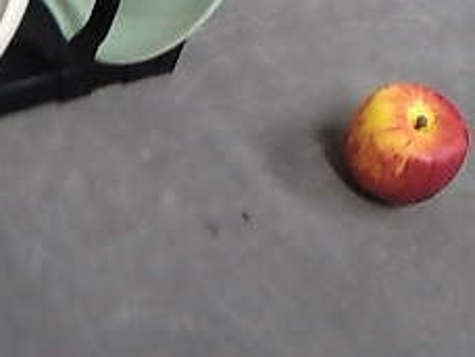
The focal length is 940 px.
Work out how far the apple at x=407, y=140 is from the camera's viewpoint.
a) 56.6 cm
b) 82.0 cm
a
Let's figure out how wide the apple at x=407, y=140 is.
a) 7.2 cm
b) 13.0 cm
a
